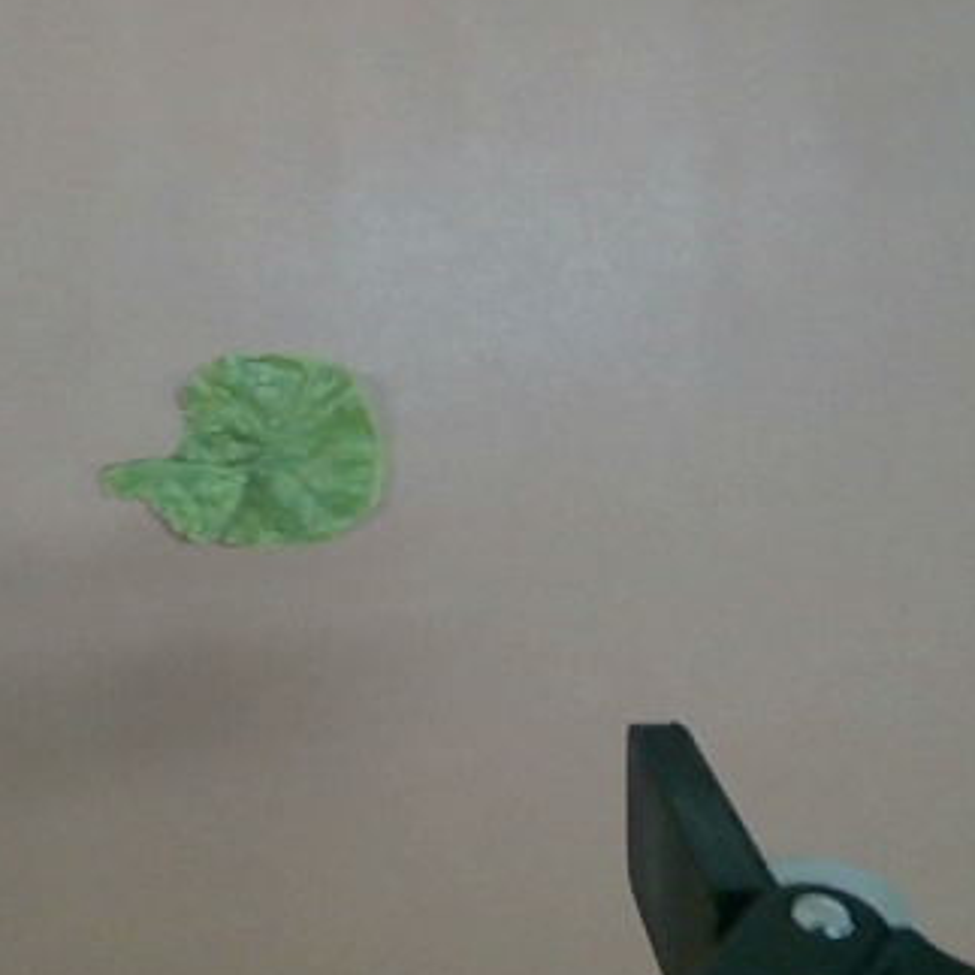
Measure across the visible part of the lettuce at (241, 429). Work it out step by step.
Real size: about 10.1 cm
Endpoints: (241, 354), (241, 544)
Size in pixels = 544 - 354 = 190 px
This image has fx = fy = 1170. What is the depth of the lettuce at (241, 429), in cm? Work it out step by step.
Depth = focal length * real size / size in pixels = 1170 * 10.1 / 190 = 62.2 cm
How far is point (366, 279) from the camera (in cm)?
63.2
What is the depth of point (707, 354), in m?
0.633
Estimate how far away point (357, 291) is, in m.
0.631
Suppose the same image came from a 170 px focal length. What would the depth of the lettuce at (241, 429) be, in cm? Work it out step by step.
Depth = focal length * real size / size in pixels = 170 * 10.1 / 190 = 9.0 cm
